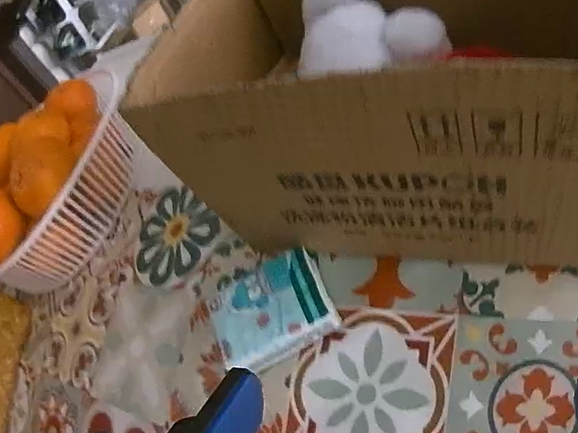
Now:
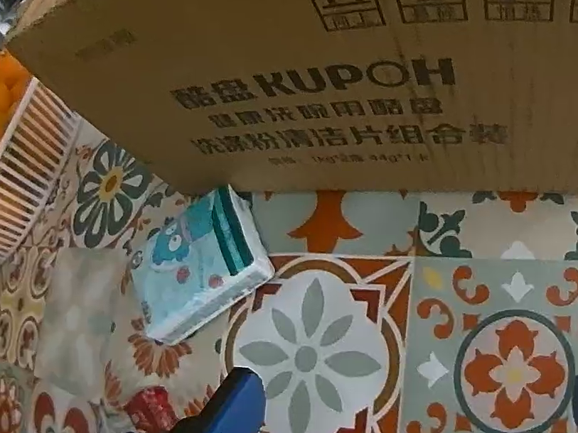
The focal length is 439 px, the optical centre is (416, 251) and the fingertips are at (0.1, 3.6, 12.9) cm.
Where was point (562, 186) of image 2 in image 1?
[577, 262]
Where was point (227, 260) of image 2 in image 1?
[305, 311]
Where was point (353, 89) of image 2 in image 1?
[429, 191]
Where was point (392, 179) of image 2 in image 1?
[442, 252]
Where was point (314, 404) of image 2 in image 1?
[372, 431]
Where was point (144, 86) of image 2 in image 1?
[254, 168]
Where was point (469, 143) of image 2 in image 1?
[509, 231]
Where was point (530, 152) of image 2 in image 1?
[554, 239]
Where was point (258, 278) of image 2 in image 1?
[328, 327]
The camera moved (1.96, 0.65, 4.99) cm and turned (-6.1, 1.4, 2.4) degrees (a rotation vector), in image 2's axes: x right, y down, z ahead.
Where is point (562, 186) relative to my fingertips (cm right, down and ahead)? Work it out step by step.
In image 1: (577, 262)
Lens distortion: too large to triangulate
Estimated depth ≈ 18.5 cm
Right of the camera ≈ 6.4 cm
Down from the camera ≈ -2.9 cm
Offset = (right, down, depth) - fingertips = (6.4, -2.9, 18.5) - (0.1, 3.6, 12.9) = (6.3, -6.5, 5.6) cm
Between the fingers? no
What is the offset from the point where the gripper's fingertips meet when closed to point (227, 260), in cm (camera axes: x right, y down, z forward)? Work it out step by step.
In image 1: (305, 311)
Lens distortion: too large to triangulate
Estimated depth ≈ 18.5 cm
Right of the camera ≈ -8.5 cm
Down from the camera ≈ 0.4 cm
Offset = (right, down, depth) - fingertips = (-8.5, 0.4, 18.5) - (0.1, 3.6, 12.9) = (-8.6, -3.2, 5.6) cm
Between the fingers? no
